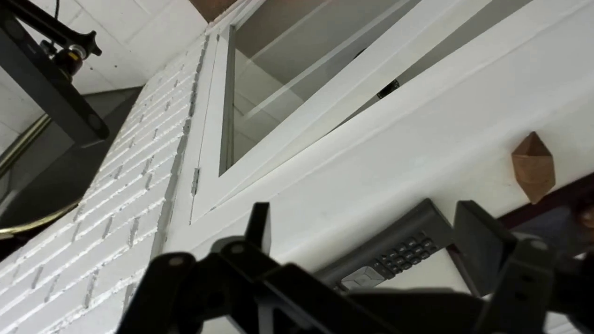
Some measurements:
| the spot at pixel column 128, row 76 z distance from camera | 145 cm. |
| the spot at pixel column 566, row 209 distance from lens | 32 cm. |
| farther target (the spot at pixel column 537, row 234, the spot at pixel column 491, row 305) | The spot at pixel column 537, row 234. |
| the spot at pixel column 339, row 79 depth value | 43 cm. |
